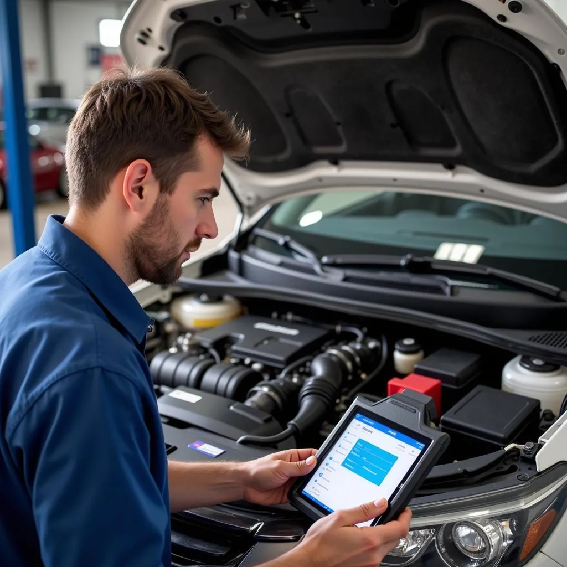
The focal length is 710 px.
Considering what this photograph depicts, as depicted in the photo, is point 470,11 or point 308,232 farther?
point 308,232

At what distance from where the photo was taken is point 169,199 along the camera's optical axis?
1.26 meters

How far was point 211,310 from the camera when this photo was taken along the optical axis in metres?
2.67

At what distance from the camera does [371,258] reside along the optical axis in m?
2.44

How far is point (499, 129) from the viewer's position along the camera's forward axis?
2.13m

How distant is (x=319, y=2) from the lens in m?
1.97

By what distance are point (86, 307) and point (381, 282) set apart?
1355mm

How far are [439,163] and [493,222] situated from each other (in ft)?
0.97

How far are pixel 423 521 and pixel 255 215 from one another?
172cm

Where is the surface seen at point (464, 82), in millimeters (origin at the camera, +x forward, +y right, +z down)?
(2068, 530, -589)

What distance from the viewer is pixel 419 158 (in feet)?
7.90

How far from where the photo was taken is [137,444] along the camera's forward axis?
1075 mm

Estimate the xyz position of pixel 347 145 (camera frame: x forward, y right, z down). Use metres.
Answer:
(2.53, 0.23, -0.50)

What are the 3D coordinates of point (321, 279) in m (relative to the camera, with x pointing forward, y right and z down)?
(2.39, 0.13, -0.01)

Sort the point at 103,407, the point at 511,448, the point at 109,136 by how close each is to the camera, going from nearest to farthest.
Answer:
1. the point at 103,407
2. the point at 109,136
3. the point at 511,448

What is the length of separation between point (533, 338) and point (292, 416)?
73 cm

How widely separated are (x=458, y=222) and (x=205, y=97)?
136 cm

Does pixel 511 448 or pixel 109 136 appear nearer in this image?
pixel 109 136

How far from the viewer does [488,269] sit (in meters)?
2.25

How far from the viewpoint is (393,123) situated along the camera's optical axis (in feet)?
7.69

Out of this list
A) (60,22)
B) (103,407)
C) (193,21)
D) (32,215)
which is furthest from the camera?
(60,22)

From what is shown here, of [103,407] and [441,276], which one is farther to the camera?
[441,276]

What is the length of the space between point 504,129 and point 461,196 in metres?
0.35
